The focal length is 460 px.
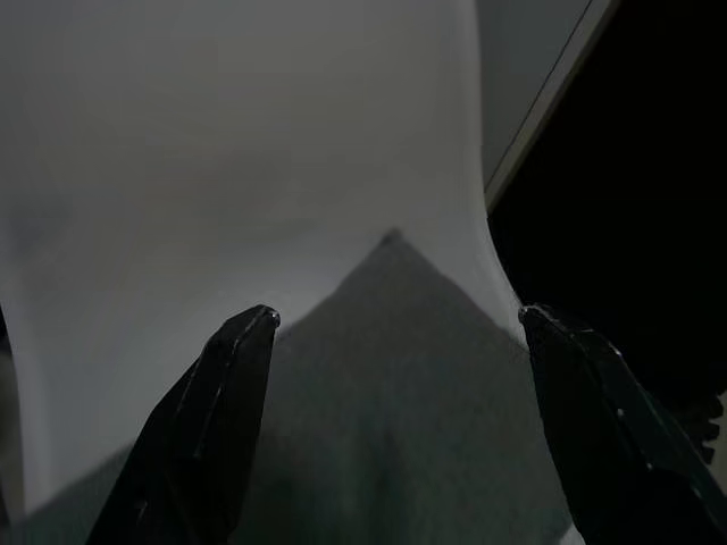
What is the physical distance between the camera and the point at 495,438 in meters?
0.31

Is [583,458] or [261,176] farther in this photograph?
[261,176]

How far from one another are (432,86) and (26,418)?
1.360ft

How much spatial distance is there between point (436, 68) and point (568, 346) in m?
0.33

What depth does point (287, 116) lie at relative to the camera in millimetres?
363

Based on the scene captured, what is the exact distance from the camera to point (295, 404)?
301 millimetres

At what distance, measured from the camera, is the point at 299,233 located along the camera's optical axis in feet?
1.39

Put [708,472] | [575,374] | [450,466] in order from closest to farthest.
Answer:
[708,472]
[575,374]
[450,466]

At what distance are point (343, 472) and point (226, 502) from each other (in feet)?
0.73

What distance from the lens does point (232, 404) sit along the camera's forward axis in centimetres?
8.1

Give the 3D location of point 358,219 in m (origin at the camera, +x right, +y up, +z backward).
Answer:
(-0.009, 0.048, -0.434)

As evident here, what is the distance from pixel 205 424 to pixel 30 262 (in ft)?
1.16

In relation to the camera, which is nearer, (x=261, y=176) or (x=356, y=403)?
(x=356, y=403)

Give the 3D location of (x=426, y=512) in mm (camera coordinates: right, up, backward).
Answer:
(35, -145, -278)

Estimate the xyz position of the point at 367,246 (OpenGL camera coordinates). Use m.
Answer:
(0.000, 0.023, -0.442)

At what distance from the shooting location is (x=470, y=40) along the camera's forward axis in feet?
1.17

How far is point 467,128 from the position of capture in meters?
0.39

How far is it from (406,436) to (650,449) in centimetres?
24.5

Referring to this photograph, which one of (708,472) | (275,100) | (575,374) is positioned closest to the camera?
(708,472)

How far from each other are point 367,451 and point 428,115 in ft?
0.87

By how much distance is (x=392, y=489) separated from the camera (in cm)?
28.0

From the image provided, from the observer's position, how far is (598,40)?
0.55 m

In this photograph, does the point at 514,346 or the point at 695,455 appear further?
the point at 514,346
